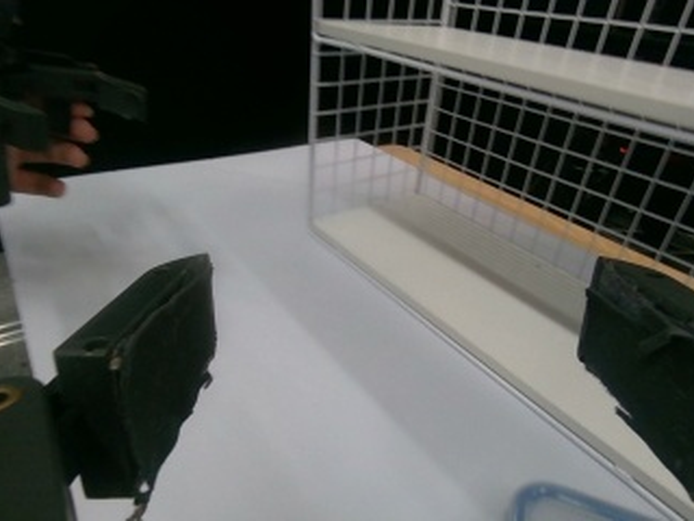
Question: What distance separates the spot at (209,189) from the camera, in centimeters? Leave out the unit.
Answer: 56.7

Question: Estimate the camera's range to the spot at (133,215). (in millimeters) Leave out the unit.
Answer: 495

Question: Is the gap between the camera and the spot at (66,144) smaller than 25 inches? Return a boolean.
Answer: true

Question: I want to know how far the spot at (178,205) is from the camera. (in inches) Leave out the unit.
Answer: 20.7

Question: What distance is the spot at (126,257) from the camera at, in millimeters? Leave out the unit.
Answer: 427

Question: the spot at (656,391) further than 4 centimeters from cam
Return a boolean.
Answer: true

